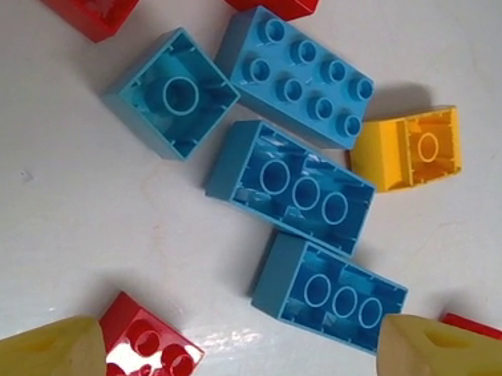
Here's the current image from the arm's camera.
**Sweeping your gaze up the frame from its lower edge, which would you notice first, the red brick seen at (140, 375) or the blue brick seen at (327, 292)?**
the red brick

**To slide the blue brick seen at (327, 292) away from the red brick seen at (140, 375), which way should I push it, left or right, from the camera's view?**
right

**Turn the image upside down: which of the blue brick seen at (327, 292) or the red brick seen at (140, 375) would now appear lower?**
the blue brick

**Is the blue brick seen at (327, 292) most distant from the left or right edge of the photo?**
left

